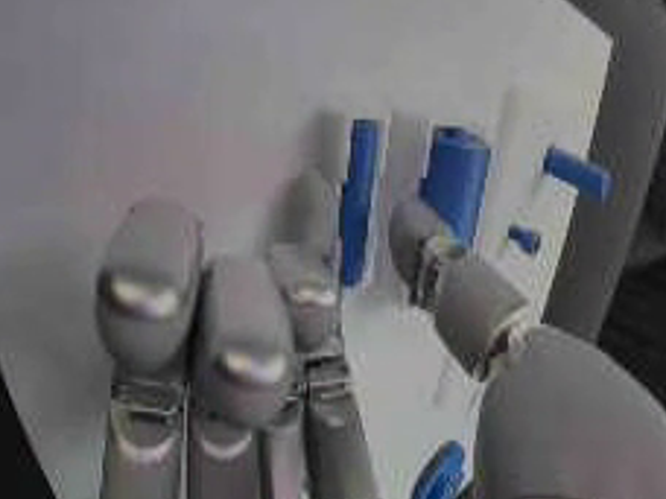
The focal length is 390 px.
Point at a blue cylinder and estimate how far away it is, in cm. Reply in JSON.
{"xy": [457, 170], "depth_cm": 14.1}
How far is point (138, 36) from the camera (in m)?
0.08
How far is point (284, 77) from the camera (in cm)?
11.2
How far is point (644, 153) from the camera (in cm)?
48.6
